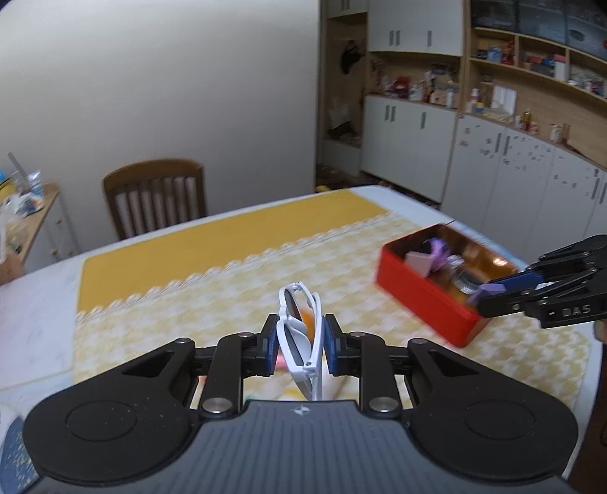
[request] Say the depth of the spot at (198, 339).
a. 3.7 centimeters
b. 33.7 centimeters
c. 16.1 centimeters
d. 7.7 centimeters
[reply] b. 33.7 centimeters
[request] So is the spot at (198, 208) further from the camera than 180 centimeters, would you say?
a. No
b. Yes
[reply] a. No
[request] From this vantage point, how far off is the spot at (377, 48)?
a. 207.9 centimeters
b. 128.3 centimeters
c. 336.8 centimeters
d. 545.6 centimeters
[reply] a. 207.9 centimeters
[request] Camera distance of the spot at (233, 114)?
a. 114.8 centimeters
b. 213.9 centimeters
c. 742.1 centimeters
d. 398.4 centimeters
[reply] a. 114.8 centimeters
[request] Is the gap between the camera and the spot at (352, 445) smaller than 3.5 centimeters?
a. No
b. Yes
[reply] a. No
